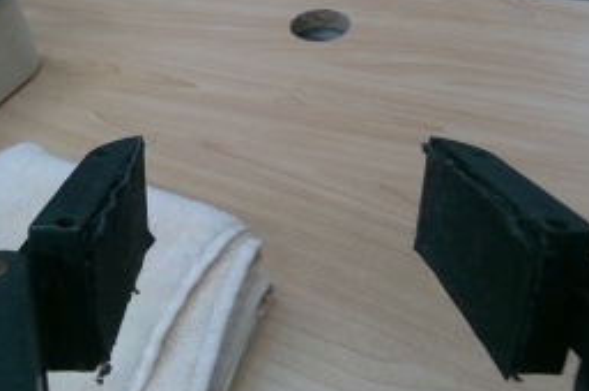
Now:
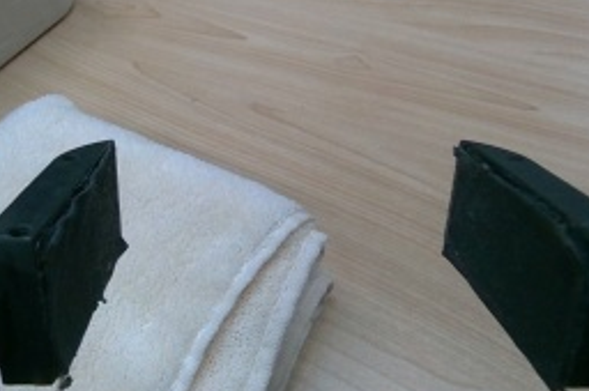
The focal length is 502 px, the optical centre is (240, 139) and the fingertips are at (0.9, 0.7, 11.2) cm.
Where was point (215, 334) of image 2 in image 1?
[169, 327]
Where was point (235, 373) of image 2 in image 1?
[188, 358]
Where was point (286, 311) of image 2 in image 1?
[228, 303]
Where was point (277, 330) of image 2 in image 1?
[221, 318]
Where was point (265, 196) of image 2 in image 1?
[209, 213]
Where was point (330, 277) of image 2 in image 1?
[269, 279]
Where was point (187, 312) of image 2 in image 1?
[146, 311]
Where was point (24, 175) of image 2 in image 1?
[2, 211]
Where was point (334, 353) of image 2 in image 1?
[278, 345]
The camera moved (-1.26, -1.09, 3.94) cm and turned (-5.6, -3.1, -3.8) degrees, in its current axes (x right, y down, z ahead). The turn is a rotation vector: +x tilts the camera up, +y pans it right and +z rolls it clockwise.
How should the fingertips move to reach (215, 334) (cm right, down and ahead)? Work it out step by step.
Match in image 1: (169, 327)
Lens distortion: small
Corrected for the turn = (169, 327) rotated by (5.6, 3.1, 3.8) degrees = (188, 268)
Disparity in y = 268 − 334 = -66 px
Pixels from centre = 268 − 139 = 129 px
Depth = (focal length × move down − pixels from centre × move ahead) / disparity = (502 × (-1.09) − 129 × 3.94) / (-66) = (-547.18 − 508.26) / (-66) = -1055.44 / (-66) = 16.0 cm
Right of the camera = (x − centre x) × depth / focal length = (215 − 240) × 16.0 / 502 = -0.8 cm
Down from the camera = (y − centre y) × depth / focal length = (334 − 139) × 16.0 / 502 = 6.2 cm
From the fingertips = (right, down, depth) − fingertips = (-0.8, 6.2, 16.0) − (0.9, 0.7, 11.2) = (-1.7, 5.5, 4.8) cm
Between the fingers? no
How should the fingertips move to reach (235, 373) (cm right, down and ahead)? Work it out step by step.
Match in image 1: (188, 358)
Lens distortion: small
Corrected for the turn = (188, 358) rotated by (5.6, 3.1, 3.8) degrees = (204, 298)
Disparity in y = 298 − 373 = -75 px
Pixels from centre = 298 − 139 = 159 px
Depth = (focal length × move down − pixels from centre × move ahead) / disparity = (502 × (-1.09) − 159 × 3.94) / (-75) = (-547.18 − 626.46) / (-75) = -1173.64 / (-75) = 15.6 cm
Right of the camera = (x − centre x) × depth / focal length = (235 − 240) × 15.6 / 502 = -0.2 cm
Down from the camera = (y − centre y) × depth / focal length = (373 − 139) × 15.6 / 502 = 7.3 cm
From the fingertips = (right, down, depth) − fingertips = (-0.2, 7.3, 15.6) − (0.9, 0.7, 11.2) = (-1.1, 6.6, 4.4) cm
Between the fingers? no
